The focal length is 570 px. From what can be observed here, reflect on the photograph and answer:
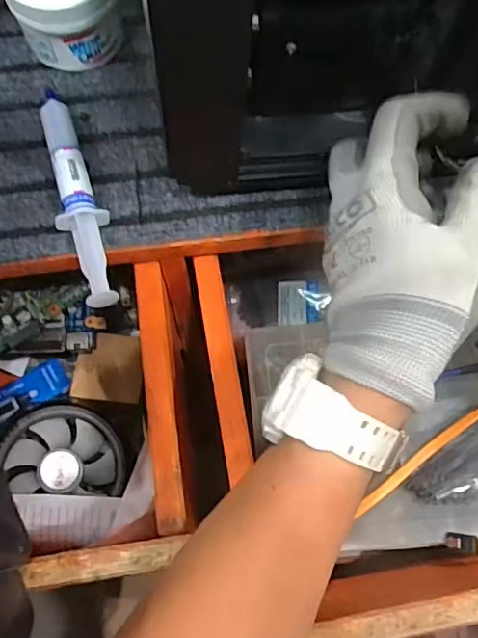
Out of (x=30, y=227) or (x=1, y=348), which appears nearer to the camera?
(x=30, y=227)

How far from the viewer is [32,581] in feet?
1.01

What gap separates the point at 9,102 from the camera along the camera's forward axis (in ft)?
1.42

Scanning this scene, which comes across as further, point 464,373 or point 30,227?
point 464,373

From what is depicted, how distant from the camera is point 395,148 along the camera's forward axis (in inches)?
10.86

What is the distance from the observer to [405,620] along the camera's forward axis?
12.32 inches

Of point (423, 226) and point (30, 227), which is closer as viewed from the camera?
point (423, 226)

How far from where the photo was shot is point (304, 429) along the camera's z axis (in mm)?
260

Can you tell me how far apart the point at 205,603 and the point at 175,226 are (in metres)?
0.24

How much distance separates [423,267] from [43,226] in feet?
0.84

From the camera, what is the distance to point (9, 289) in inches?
17.61

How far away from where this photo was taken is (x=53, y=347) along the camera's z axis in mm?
466

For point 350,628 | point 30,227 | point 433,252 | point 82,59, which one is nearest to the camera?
point 433,252

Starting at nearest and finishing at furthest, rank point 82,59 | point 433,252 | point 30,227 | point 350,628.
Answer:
point 433,252 < point 350,628 < point 30,227 < point 82,59

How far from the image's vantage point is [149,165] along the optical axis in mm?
409

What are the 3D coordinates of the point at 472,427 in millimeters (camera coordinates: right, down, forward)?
(178, 83, 425)

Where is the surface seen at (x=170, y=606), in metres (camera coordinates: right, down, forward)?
(-0.031, 0.131, 0.254)

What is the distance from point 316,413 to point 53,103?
297 millimetres

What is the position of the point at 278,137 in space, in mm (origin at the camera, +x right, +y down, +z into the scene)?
(28, -132, 415)

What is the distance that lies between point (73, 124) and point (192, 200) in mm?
109

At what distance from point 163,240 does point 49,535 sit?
23.7cm

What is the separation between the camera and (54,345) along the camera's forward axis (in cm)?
46.6

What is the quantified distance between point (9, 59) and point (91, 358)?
9.62 inches
